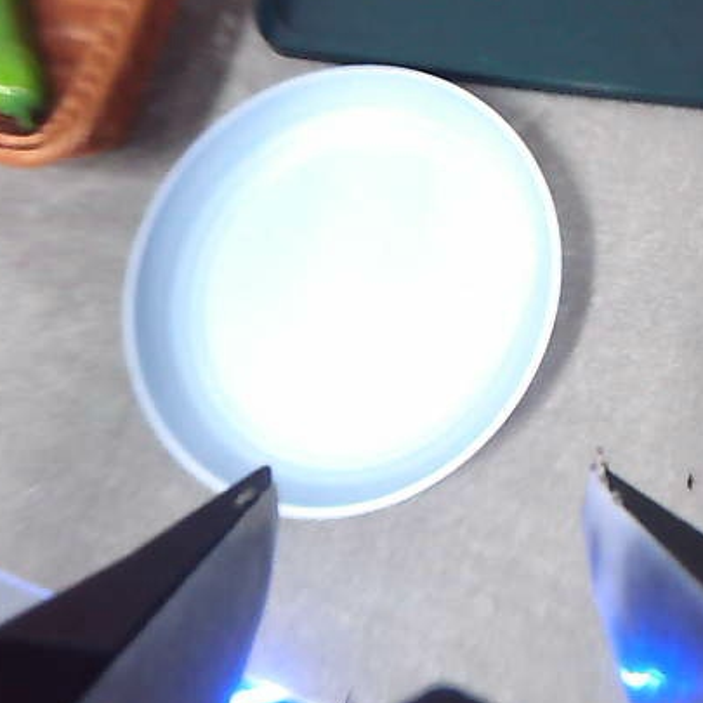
Q1. If the camera swivels sideways, in which direction, left or right, is the pepper near 11,70 lost before it is ever centred?
(a) right
(b) left
A1. a

Q2. What sign is the pepper near 11,70's horizontal offset from centre if leftward counts as positive, positive or negative?
(a) positive
(b) negative
A2. a

